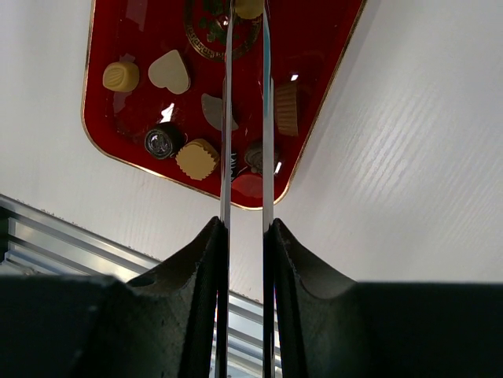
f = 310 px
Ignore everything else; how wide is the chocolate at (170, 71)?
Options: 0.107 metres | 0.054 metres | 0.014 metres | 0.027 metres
0.027 metres

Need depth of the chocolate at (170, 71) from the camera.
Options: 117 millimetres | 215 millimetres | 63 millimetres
215 millimetres

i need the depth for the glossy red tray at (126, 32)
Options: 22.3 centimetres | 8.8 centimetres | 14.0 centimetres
22.3 centimetres

